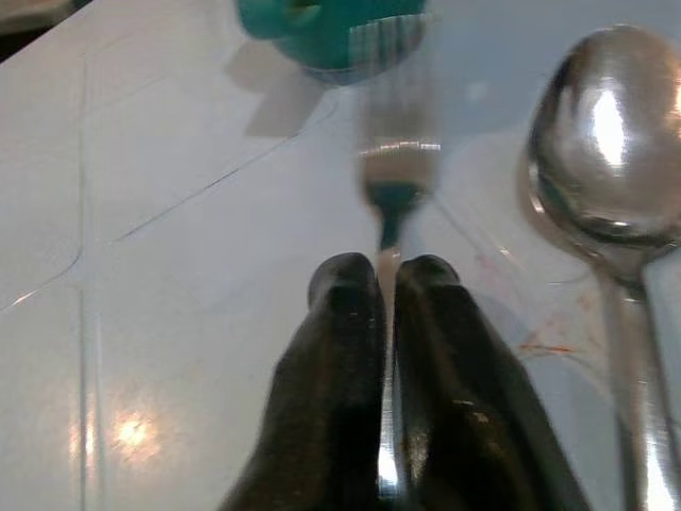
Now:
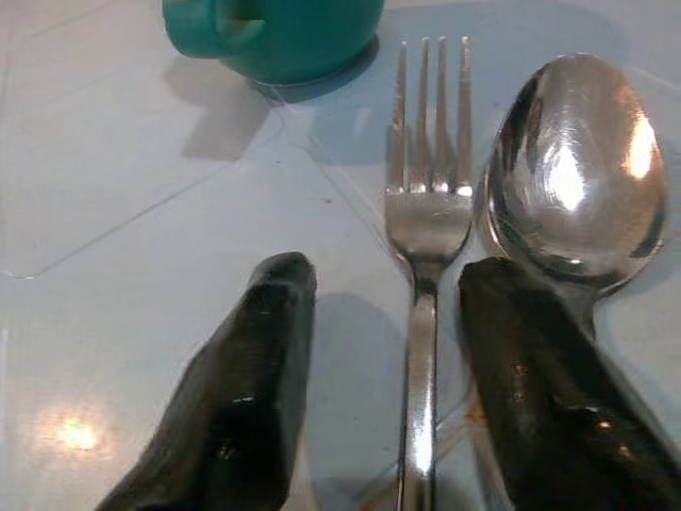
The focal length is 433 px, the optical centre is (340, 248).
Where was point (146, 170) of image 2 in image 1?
[212, 149]
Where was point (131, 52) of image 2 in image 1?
[194, 51]
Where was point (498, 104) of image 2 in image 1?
[546, 75]
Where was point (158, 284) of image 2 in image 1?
[226, 243]
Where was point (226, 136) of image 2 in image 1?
[283, 117]
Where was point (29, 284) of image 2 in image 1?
[114, 247]
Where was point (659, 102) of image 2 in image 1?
out of view
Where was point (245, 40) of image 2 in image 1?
[304, 23]
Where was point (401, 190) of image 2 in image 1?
moved
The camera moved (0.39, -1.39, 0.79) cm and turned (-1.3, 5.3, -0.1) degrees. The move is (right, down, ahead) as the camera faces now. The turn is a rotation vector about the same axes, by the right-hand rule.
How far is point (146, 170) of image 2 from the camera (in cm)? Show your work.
Match in image 1: (212, 149)
Lens distortion: small
With the camera's turn undone = (212, 149) rotated by (1.3, -5.3, 0.1) degrees = (166, 135)
Disparity in y = 135 - 170 = -35 px
Pixels from centre = 135 - 248 = -113 px
Depth = (focal length · move down - pixels from centre · move ahead) / disparity = (433 · (-1.39) - (-113) · 0.79) / (-35) = (-601.87 - (-89.27)) / (-35) = -512.6 / (-35) = 14.6 cm
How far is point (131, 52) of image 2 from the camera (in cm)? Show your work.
Match in image 1: (194, 51)
Lens distortion: small
With the camera's turn undone = (194, 51) rotated by (1.3, -5.3, 0.1) degrees = (146, 31)
Disparity in y = 31 - 52 = -21 px
Pixels from centre = 31 - 248 = -217 px
Depth = (focal length · move down - pixels from centre · move ahead) / disparity = (433 · (-1.39) - (-217) · 0.79) / (-21) = (-601.87 - (-171.43)) / (-21) = -430.44 / (-21) = 20.5 cm
